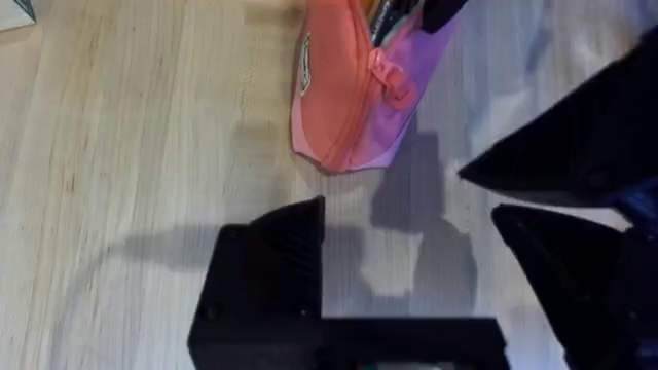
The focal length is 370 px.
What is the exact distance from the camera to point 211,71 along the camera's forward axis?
282 mm

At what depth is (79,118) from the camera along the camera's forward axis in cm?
26.1

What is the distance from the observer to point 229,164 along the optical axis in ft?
0.887

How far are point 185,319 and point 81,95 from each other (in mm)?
172

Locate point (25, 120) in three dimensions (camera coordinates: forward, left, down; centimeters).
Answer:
(25.5, 20.5, -4.7)

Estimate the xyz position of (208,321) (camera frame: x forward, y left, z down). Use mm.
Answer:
(112, 35, 39)

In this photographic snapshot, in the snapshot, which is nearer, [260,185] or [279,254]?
[279,254]

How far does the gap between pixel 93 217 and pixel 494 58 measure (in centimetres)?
33.7

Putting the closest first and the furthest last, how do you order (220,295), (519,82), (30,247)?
(220,295)
(30,247)
(519,82)

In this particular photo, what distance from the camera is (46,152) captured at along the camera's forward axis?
0.830 feet

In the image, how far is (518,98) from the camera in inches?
12.63

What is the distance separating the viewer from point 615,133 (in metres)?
0.121

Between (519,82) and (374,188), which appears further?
(519,82)

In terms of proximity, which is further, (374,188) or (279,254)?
(374,188)

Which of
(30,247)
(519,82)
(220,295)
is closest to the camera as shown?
(220,295)

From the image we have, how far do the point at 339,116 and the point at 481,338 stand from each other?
0.520 ft

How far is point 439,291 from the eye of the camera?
277 mm

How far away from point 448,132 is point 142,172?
0.767ft

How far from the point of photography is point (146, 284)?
247 mm

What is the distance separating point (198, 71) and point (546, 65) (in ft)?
0.971

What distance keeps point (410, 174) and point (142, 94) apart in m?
0.208

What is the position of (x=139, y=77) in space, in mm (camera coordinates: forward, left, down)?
(273, 136, -81)

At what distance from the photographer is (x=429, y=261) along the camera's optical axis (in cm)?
28.0
